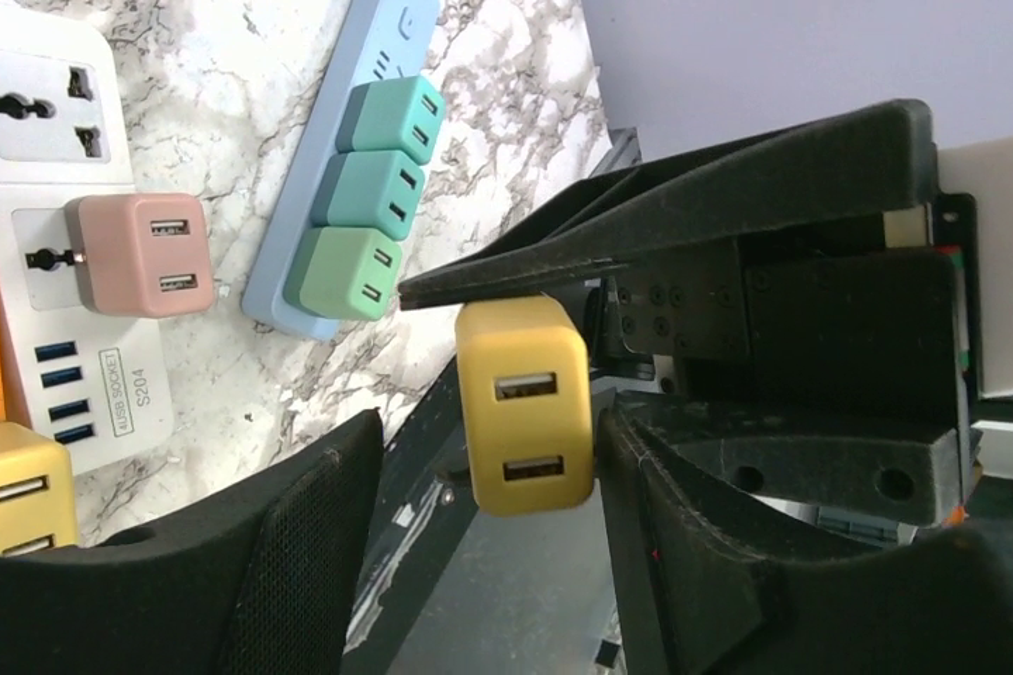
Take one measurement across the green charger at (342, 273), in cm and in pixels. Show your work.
Actual size ≈ 4.4 cm
Edges: (329, 317), (358, 227)
Apparent size = √((358 − 329)² + (317 − 227)²) = 95 px
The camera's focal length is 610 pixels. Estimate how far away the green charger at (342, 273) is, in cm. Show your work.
Depth = focal length × actual size / apparent size = 610 × 4.4 / 95 = 28.3 cm
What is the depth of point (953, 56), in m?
0.546
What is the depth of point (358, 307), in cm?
27.7
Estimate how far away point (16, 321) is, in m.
0.200
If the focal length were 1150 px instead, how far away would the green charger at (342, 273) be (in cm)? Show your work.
Depth = focal length × actual size / apparent size = 1150 × 4.4 / 95 = 53.3 cm
